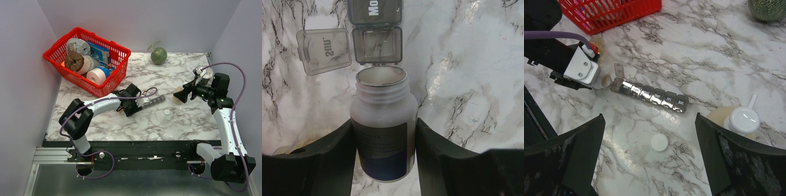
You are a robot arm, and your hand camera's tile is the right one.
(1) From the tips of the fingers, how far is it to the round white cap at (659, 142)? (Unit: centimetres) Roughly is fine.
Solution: about 22 cm
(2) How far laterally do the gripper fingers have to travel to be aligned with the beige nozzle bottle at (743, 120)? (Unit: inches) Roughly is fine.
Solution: 4 in to the right
